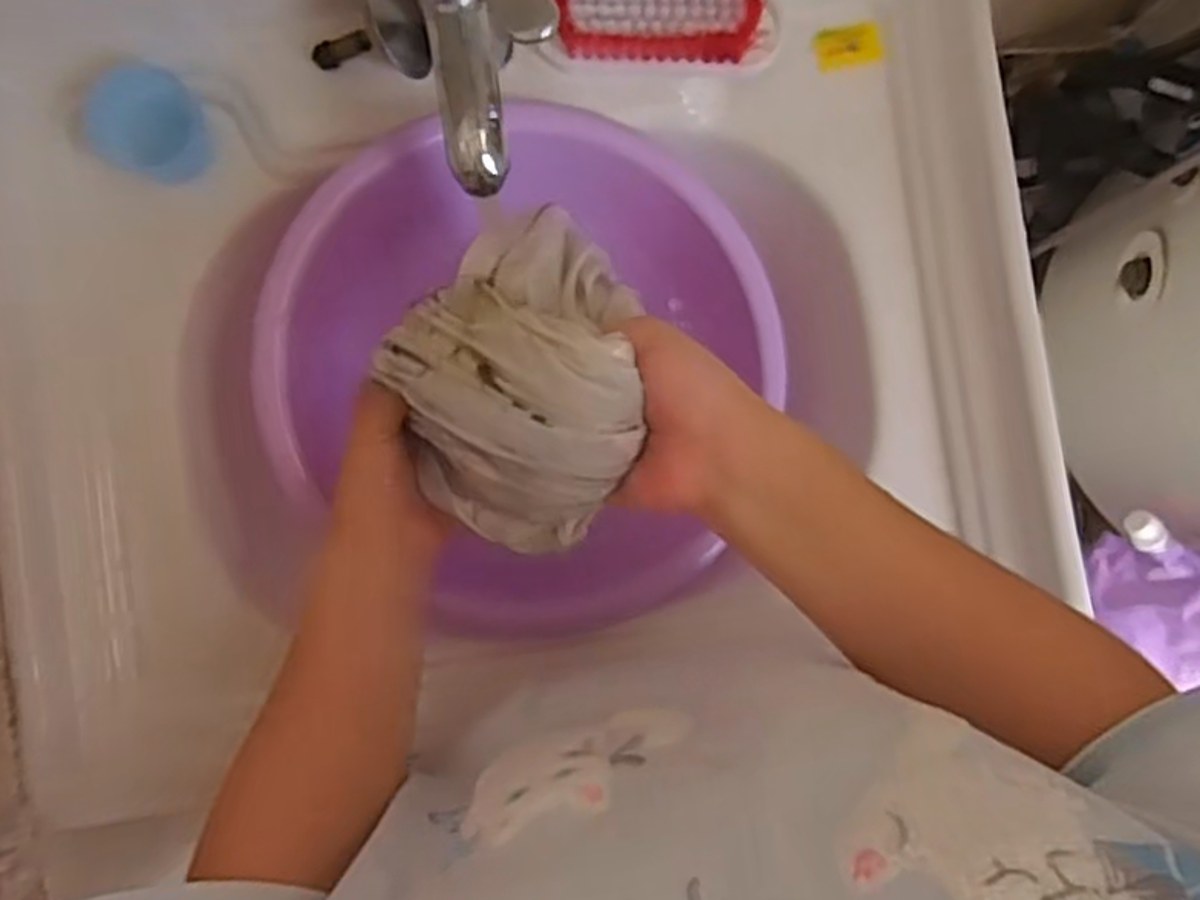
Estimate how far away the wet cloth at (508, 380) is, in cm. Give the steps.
Endpoints: (630, 288), (428, 501)
Physical size ≈ 13.1 cm
Size in pixels = √((630 - 428)² + (501 - 288)²) = 294 px
Focal length ≈ 950 px
Depth = focal length × physical size / size in pixels = 950 × 13.1 / 294 = 42.3 cm
